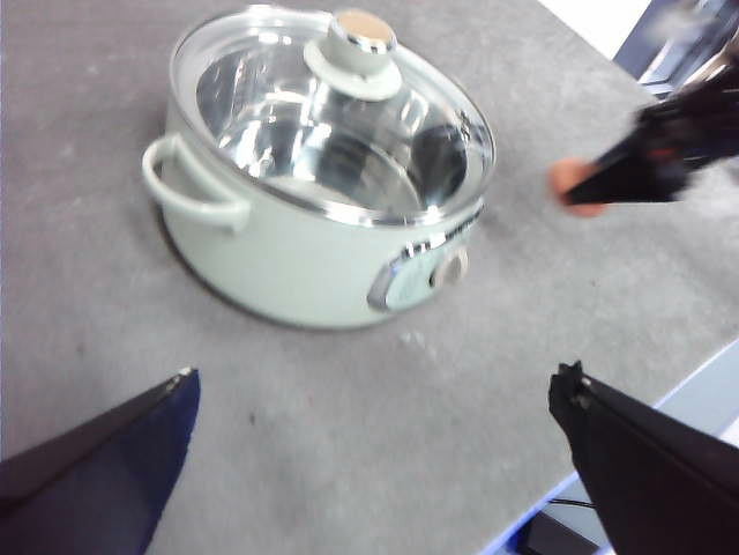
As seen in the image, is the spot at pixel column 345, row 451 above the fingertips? No.
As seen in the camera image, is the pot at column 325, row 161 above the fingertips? Yes.
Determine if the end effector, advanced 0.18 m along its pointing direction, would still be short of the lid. Yes.
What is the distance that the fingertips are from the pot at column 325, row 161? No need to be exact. 0.36 m.
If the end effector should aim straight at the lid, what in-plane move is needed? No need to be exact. 0.03 m to the left / 0.08 m up.
